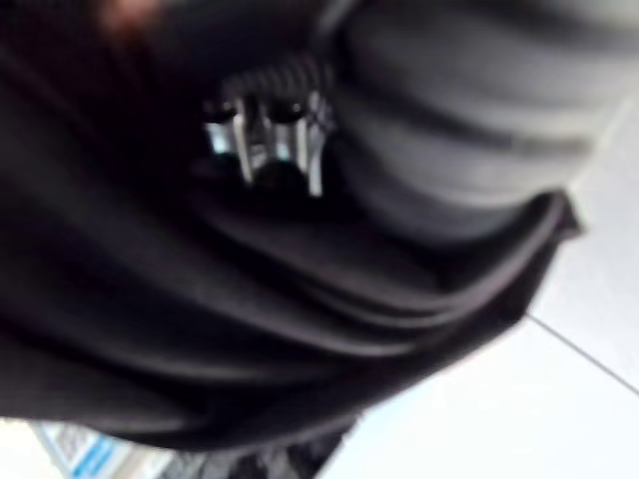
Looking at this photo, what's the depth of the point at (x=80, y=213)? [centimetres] About 6.4 cm
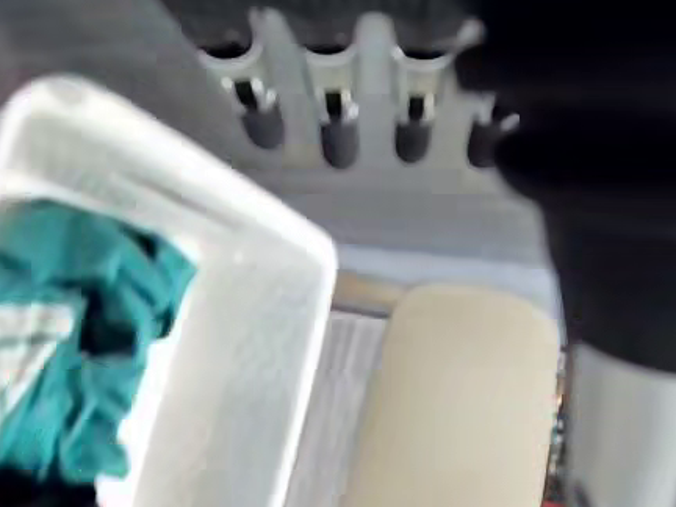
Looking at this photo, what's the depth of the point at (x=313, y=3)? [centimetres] About 7.8 cm
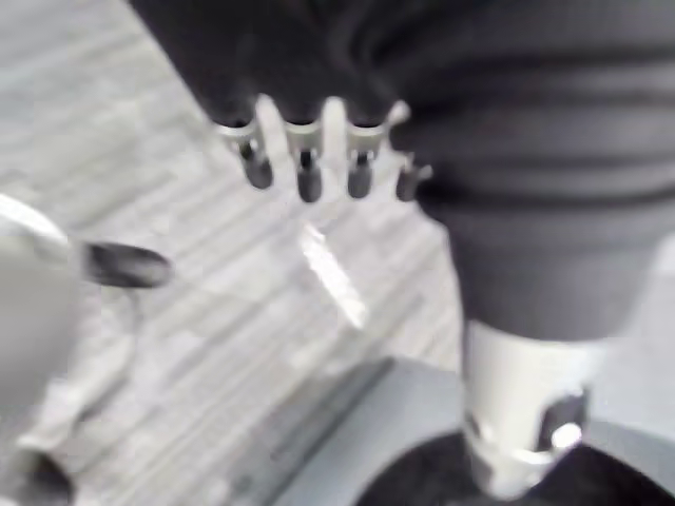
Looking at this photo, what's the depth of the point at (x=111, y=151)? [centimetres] About 48.6 cm
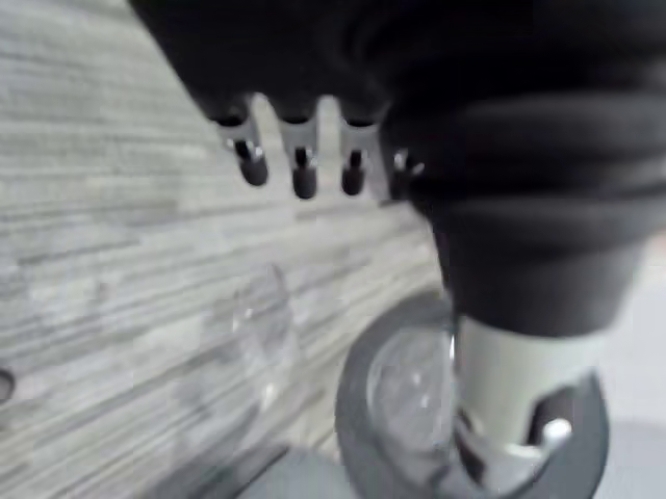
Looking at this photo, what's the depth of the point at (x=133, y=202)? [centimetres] About 59.4 cm
